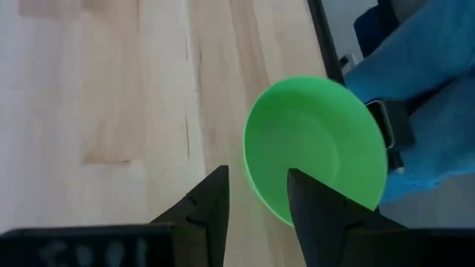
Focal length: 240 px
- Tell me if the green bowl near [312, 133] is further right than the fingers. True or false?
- True
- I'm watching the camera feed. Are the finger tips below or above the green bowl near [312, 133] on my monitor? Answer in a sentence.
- In the 2D image, the finger tips are below the green bowl near [312, 133].
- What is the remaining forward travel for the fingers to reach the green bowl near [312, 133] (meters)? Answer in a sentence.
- Ignoring sideways offset, the green bowl near [312, 133] is ahead of the fingertips along the approach axis by 0.121 m.
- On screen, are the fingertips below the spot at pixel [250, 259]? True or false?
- False.
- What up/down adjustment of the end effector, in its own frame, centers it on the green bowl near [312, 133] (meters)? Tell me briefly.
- It's 0.021 m down in the gripper's frame.
